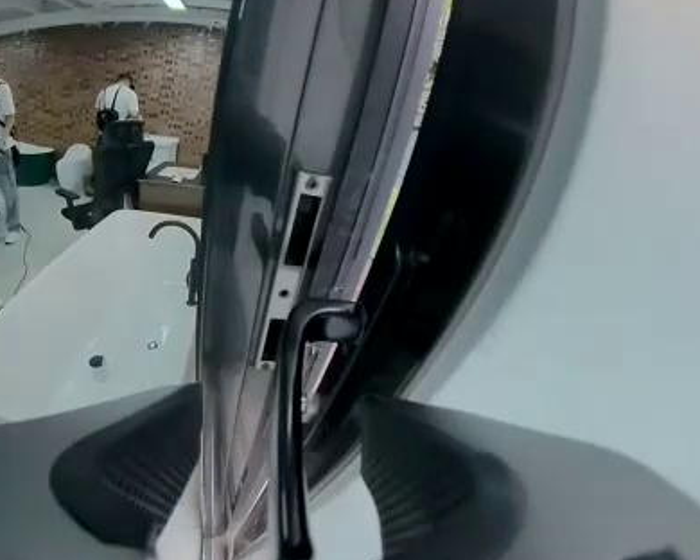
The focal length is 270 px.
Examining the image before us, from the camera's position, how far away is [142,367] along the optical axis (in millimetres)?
614

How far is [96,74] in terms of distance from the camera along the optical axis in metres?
1.962

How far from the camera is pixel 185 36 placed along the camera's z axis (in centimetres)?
216.9

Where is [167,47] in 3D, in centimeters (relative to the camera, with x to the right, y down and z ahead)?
(-211.8, -297.7, 216.0)

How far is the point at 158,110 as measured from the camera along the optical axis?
2.550 m

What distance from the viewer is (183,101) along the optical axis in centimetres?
261.0

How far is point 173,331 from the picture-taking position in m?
0.767

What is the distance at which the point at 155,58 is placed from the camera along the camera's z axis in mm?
2173

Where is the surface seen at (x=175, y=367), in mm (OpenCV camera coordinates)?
(-502, 272, 669)

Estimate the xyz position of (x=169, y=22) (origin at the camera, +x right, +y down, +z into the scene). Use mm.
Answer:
(-2022, -3240, 1973)

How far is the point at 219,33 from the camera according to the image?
2297 mm

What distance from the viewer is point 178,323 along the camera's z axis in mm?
802
